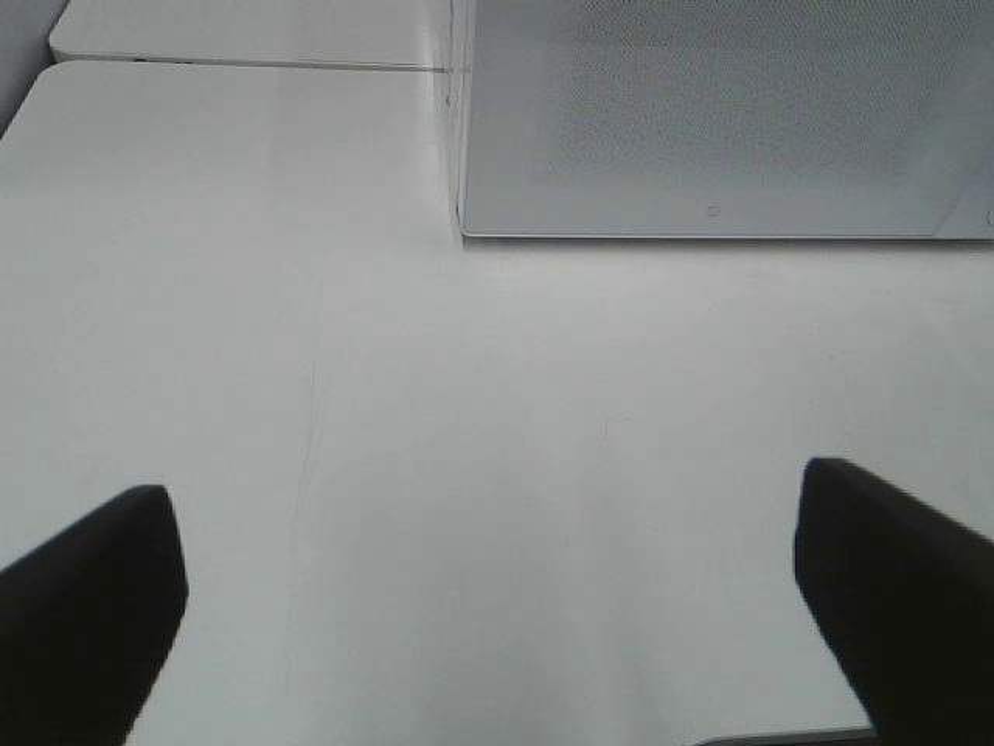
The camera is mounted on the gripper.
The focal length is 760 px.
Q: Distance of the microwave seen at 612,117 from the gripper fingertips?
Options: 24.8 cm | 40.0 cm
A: 40.0 cm
